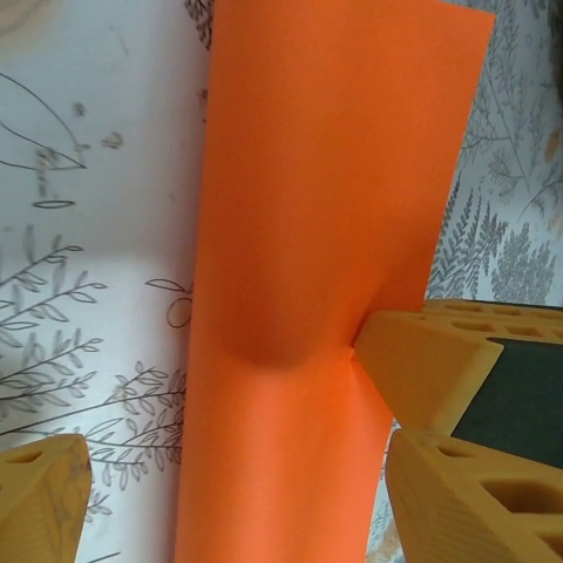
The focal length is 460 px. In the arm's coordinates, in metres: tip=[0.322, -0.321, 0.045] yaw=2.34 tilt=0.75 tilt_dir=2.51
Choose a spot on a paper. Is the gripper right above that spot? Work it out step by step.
Paper: pixel (316, 188)
Where the gripper would land: (147, 388)
Gap right in the picture ≈ 0.037 m
Gap up in the picture ≈ 0.049 m
Picture right, in the arm's axes = (cos(yaw), sin(yaw)) = (cos(2.34), sin(2.34)) = (-0.696, 0.718)
Picture up, in the arm's axes = (-sin(yaw), cos(yaw)) = (-0.718, -0.696)
Move = gap right × picture right + gap up × picture up = 0.037 × (-0.696, 0.718) + 0.049 × (-0.718, -0.696) = (-0.061, -0.008) m
Target = tip + move = (0.322, -0.321) + (-0.061, -0.008) = (0.261, -0.329) m
Length of the move = √((-0.061)² + (-0.008)²) = 0.062 m
Lined up (within 0.02 m)? 0.062 ≥ 0.02, so no
